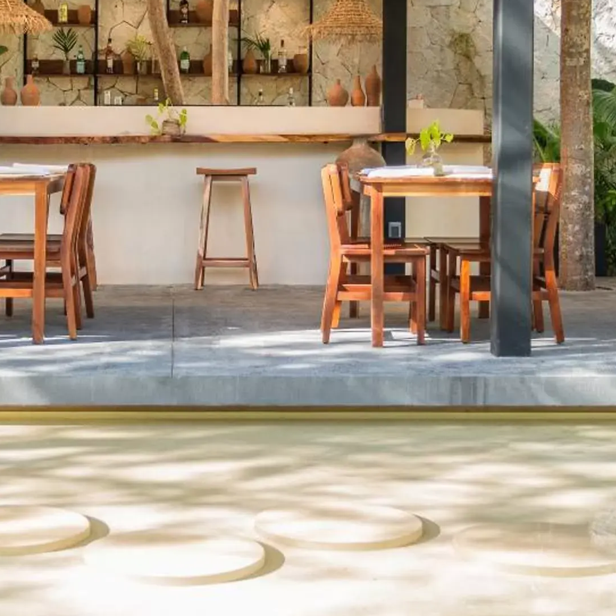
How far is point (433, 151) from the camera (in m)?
7.398
